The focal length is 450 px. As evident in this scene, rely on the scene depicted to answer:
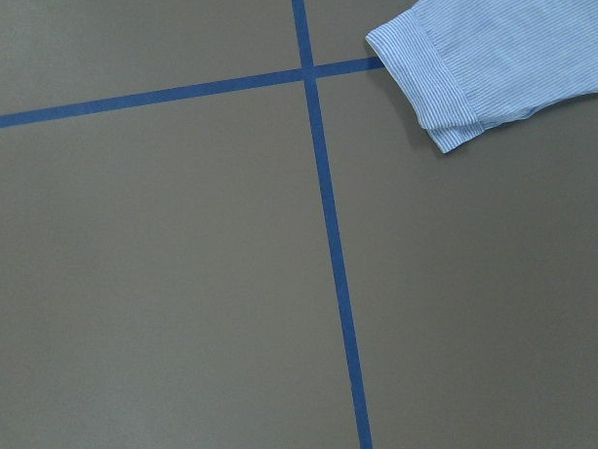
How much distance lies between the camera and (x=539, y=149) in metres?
0.370

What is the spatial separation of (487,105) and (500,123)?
0.018 m

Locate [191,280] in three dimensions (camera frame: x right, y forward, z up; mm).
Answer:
(-88, 370, -46)

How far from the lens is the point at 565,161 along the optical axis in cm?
37.0

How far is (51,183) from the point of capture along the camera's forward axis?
37.0 cm

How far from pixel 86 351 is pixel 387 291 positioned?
0.252 metres

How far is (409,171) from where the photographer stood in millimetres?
370

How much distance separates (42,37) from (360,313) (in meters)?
0.345

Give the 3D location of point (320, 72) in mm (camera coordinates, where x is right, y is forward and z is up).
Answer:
(17, 370, 124)

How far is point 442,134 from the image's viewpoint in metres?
0.360

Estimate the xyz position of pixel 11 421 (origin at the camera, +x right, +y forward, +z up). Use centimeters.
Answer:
(-23.8, 37.0, -16.2)

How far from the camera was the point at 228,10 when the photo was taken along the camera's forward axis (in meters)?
0.369

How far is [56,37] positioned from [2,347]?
259mm

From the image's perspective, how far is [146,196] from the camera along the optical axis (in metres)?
0.370

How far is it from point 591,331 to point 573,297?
3.2 cm

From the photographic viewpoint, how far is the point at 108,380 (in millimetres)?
370

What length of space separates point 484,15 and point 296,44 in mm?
154

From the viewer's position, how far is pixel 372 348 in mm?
370
